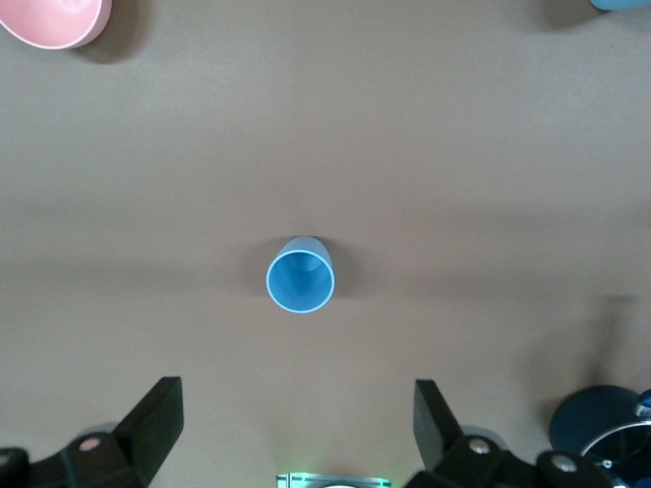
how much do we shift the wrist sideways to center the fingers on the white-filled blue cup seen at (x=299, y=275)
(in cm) left: 2.5
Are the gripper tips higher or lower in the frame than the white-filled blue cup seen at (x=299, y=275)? lower
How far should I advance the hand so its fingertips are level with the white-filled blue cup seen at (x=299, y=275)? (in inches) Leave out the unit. 15.2
